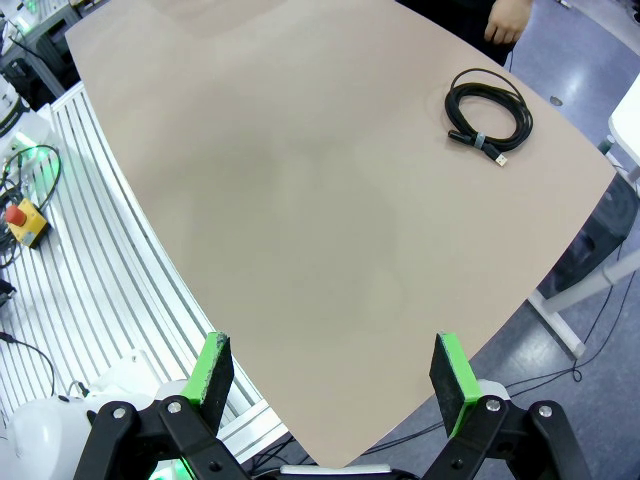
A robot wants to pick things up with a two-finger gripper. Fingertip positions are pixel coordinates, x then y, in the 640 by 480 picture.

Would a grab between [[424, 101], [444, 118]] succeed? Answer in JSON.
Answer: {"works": false, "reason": "misses"}

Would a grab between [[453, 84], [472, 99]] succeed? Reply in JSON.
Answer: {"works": true}

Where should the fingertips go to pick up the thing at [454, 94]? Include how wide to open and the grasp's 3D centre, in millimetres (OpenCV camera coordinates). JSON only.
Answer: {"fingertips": [[508, 116], [529, 156]], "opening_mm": 74, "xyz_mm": [287, -163, 455]}

